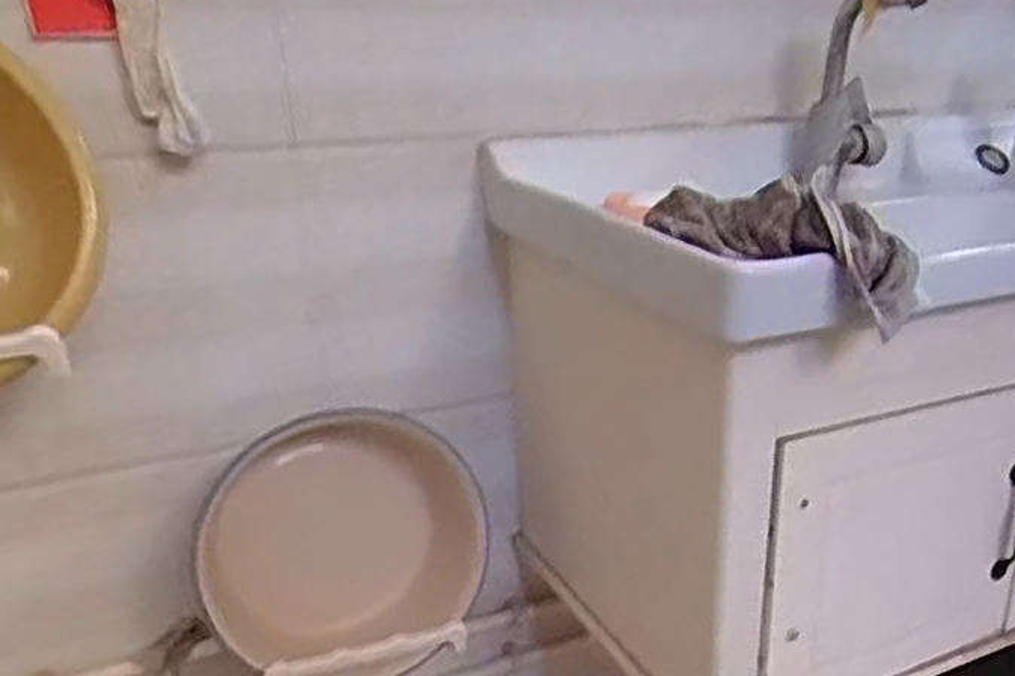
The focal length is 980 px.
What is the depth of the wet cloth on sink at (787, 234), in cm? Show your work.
Edge pixels: (669, 190), (916, 307)
Real size: about 21.1 cm
Size in pixels = sqrt((916 - 669)^2 + (307 - 190)^2) = 273 px
Depth = focal length * real size / size in pixels = 980 * 21.1 / 273 = 75.7 cm
